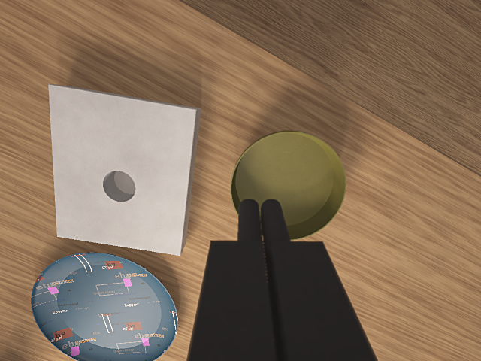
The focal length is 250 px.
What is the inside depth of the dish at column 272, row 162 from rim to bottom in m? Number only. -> 0.023
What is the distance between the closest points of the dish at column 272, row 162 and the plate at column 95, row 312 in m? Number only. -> 0.123
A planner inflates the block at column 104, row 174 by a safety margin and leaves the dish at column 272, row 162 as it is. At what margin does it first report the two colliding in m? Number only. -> 0.038
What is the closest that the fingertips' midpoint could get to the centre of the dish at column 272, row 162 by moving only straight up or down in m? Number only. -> 0.031
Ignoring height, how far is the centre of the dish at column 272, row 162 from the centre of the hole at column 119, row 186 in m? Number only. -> 0.156
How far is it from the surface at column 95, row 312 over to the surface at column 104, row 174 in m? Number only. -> 0.189
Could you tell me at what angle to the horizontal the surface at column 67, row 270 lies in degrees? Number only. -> 17
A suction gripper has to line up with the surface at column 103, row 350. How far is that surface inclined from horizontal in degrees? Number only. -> 14
